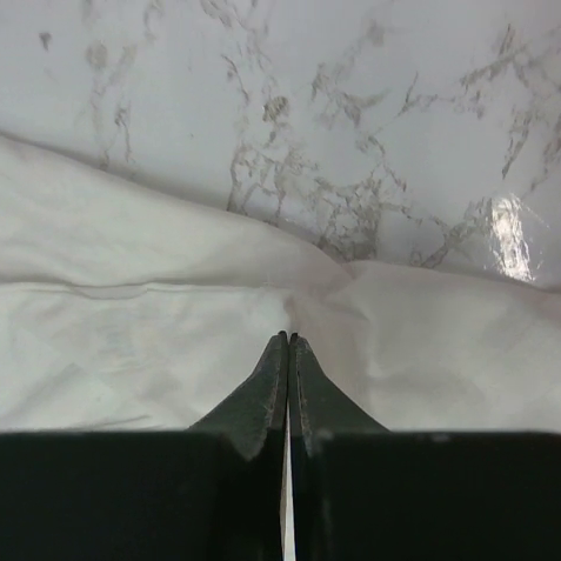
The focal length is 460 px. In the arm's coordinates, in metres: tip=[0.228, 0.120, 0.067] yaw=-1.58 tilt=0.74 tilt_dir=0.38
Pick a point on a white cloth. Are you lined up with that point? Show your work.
White cloth: pixel (92, 300)
Going straight down, the gripper lands at: (332, 308)
Gap right in the picture ≈ -0.134 m
Gap up in the picture ≈ -0.007 m
Picture right, in the arm's axes = (cos(yaw), sin(yaw)) = (cos(-1.58), sin(-1.58)) = (-0.009, -1.000)
Picture up, in the arm's axes = (-sin(yaw), cos(yaw)) = (1.000, -0.009)
Move = gap right × picture right + gap up × picture up = -0.134 × (-0.009, -1.000) + (-0.007) × (1.000, -0.009) = (-0.006, 0.134) m
Target = tip + move = (0.228, 0.120) + (-0.006, 0.134) = (0.222, 0.254) m
Distance to move = √((-0.006)² + 0.134²) = 0.134 m
Lined up (within 0.02 m)? 0.134 ≥ 0.02, so no
